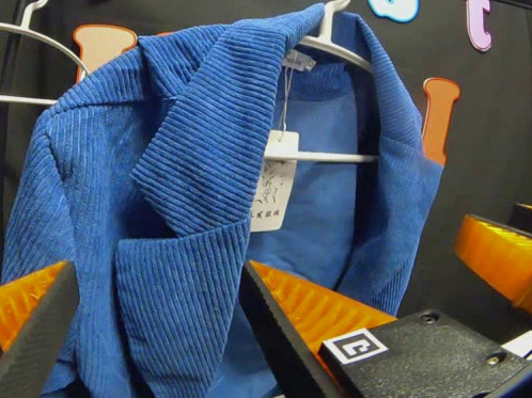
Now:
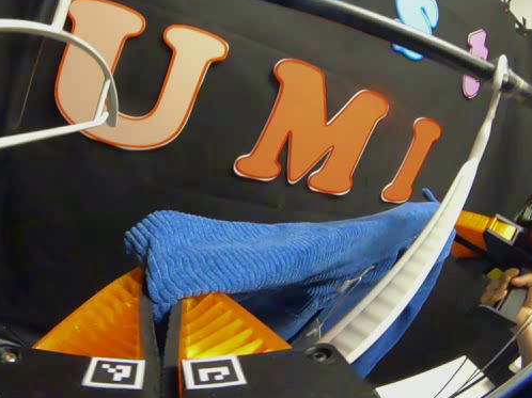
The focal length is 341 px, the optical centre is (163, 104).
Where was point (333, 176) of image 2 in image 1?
hidden
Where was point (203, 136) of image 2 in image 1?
hidden
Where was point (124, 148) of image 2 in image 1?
hidden
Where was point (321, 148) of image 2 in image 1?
hidden
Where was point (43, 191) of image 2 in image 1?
hidden
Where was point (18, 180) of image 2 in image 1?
hidden
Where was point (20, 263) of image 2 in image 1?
hidden
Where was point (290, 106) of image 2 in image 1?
hidden
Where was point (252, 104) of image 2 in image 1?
hidden
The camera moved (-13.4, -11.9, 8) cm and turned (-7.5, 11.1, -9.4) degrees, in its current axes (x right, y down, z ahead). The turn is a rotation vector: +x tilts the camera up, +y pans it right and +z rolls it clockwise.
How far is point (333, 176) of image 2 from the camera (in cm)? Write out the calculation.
In image 1: hidden, so can't triangulate
Estimated depth ≈ 73.8 cm
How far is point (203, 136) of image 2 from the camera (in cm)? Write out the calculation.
In image 1: hidden, so can't triangulate
Estimated depth ≈ 69.7 cm
